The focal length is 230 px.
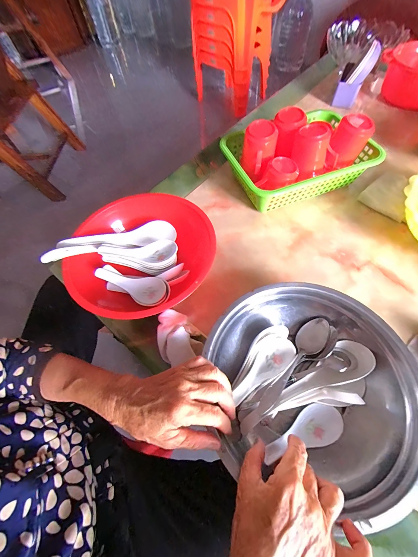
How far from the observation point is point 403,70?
0.648m

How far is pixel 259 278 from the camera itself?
0.426 metres

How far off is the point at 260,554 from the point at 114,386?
0.193 metres

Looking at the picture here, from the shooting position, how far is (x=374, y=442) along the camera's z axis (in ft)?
0.894

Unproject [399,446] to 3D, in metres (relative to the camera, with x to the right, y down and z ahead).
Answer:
(0.215, 0.189, 0.254)

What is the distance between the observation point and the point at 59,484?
0.249 m

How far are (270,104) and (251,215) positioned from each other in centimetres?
52.1

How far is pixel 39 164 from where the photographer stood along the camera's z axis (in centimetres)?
143.6

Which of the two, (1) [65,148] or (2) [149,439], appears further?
(1) [65,148]

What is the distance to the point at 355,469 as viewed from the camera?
0.263m

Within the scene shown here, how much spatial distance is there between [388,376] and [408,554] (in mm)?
182

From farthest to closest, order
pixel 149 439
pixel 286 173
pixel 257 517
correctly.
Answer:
1. pixel 286 173
2. pixel 149 439
3. pixel 257 517

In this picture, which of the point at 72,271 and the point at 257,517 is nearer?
the point at 257,517

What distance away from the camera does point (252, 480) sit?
21.6 cm

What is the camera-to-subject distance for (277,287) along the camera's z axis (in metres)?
0.338

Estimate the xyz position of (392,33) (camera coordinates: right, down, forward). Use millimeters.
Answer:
(600, -803, 738)

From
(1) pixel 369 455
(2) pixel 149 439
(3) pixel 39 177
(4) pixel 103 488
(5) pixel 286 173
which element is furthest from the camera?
(3) pixel 39 177

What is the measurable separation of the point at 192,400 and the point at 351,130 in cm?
54.1

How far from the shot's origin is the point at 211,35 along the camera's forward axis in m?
1.512

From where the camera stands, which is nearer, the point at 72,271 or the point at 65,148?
the point at 72,271

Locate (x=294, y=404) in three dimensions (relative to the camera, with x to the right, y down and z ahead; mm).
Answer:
(111, 163, 292)

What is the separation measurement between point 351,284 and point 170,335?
1.086 feet

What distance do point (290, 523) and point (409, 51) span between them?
1.118 meters
